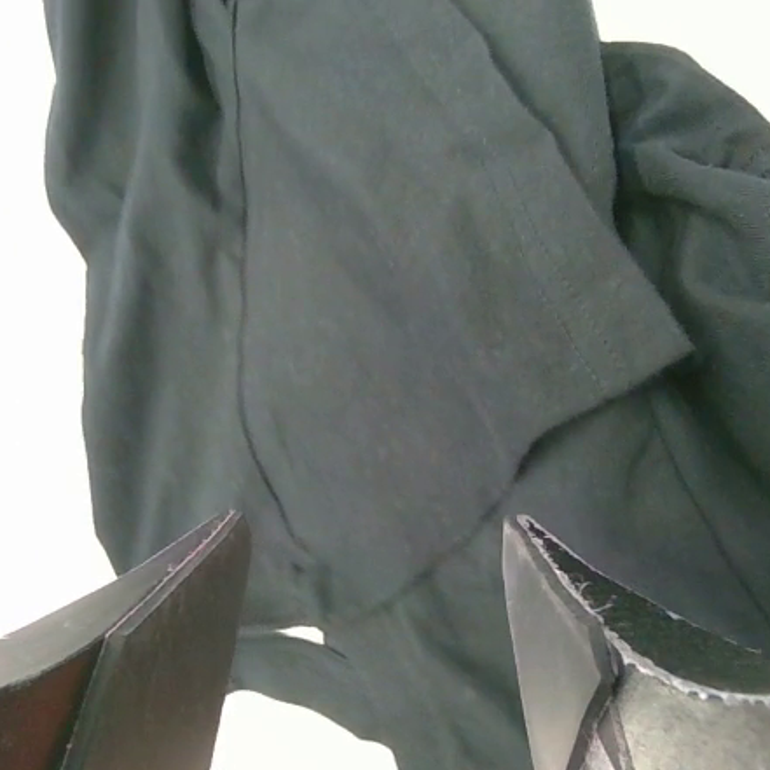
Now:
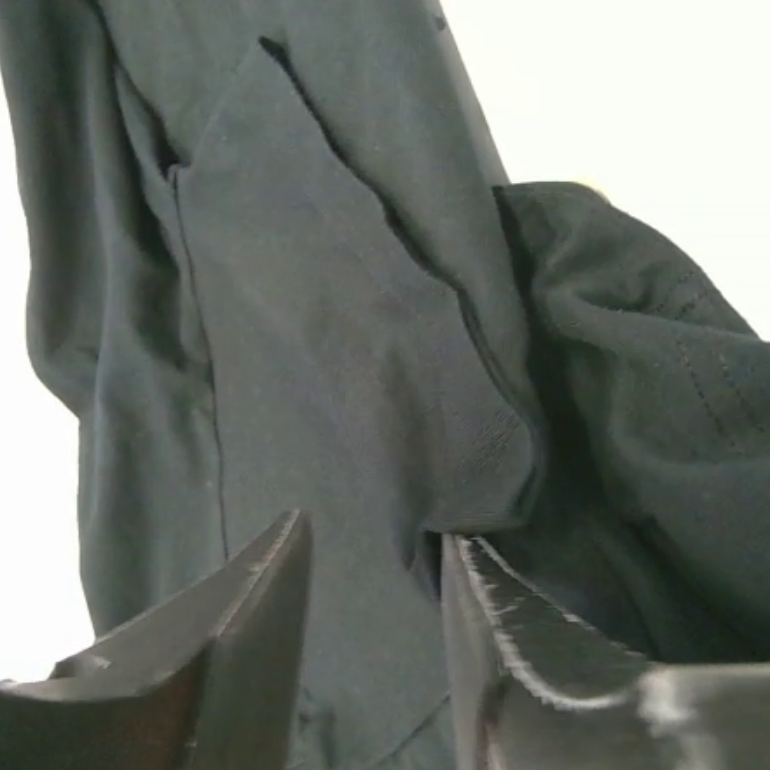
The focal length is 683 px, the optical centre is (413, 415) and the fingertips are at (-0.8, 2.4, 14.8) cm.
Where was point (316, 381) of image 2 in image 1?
[366, 228]
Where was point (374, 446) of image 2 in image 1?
[423, 297]
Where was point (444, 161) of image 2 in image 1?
[558, 1]
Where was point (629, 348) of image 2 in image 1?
[717, 199]
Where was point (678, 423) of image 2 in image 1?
[755, 268]
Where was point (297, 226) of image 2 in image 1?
[371, 65]
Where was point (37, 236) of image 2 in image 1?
[67, 48]
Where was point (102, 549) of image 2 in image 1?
[109, 385]
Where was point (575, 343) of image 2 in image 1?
[651, 198]
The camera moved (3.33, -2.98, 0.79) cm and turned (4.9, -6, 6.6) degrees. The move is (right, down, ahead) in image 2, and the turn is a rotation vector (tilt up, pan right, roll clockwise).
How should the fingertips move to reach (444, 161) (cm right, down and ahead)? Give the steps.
Match in image 1: (558, 1)
Lens distortion: small
With the camera's turn undone = (558, 1) rotated by (-4.9, 6, -6.6) degrees = (581, 51)
Shift in x = 581 - 444 = 137 px
Pixels from centre = 581 - 413 = 168 px
Depth = (focal length * move right - pixels from centre * move ahead) / shift = (683 * 3.33 - 168 * 0.79) / 137 = (2274.39 - 132.72) / 137 = 2141.67 / 137 = 15.6 cm
Right of the camera = (x - centre x) * depth / focal length = (444 - 413) * 15.6 / 683 = 0.7 cm
Down from the camera = (y - centre y) * depth / focal length = (161 - 415) * 15.6 / 683 = -5.8 cm
From the fingertips = (right, down, depth) - fingertips = (0.7, -5.8, 15.6) - (-0.8, 2.4, 14.8) = (1.5, -8.2, 0.8) cm
If I closed now, would that point be between the fingertips? no
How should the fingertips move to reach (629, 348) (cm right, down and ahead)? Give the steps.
Match in image 1: (717, 199)
Lens distortion: small
With the camera's turn undone = (717, 199) rotated by (-4.9, 6, -6.6) degrees = (773, 214)
Shift in x = 773 - 629 = 144 px
Pixels from centre = 773 - 413 = 360 px
Depth = (focal length * move right - pixels from centre * move ahead) / shift = (683 * 3.33 - 360 * 0.79) / 144 = (2274.39 - 284.4) / 144 = 1989.99 / 144 = 13.8 cm
Right of the camera = (x - centre x) * depth / focal length = (629 - 413) * 13.8 / 683 = 4.4 cm
Down from the camera = (y - centre y) * depth / focal length = (348 - 415) * 13.8 / 683 = -1.4 cm
From the fingertips = (right, down, depth) - fingertips = (4.4, -1.4, 13.8) - (-0.8, 2.4, 14.8) = (5.2, -3.8, -1.0) cm
If I closed now, would that point be between the fingertips? no
